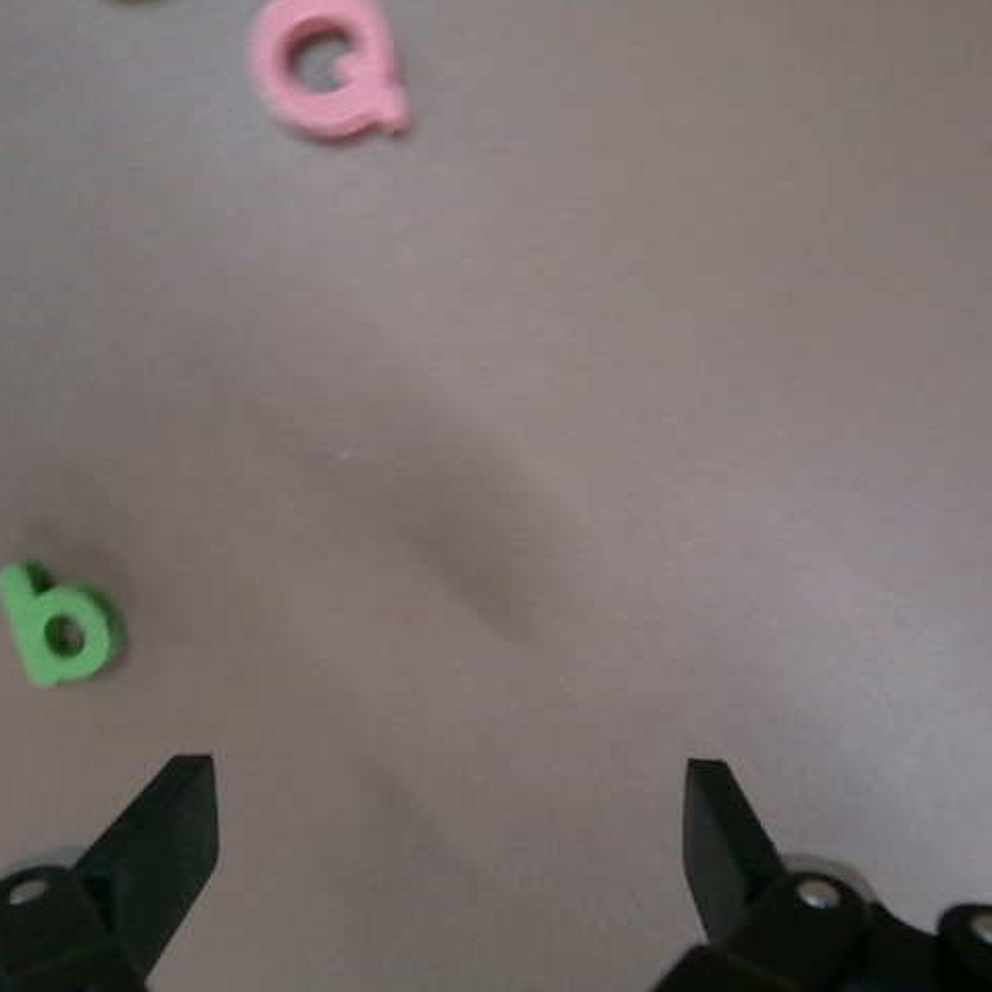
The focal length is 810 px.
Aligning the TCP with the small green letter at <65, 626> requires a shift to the left.
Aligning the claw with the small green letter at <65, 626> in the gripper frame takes 4.1 inches to the left and 1.0 inches up.
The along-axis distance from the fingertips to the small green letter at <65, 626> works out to 2.0 inches.
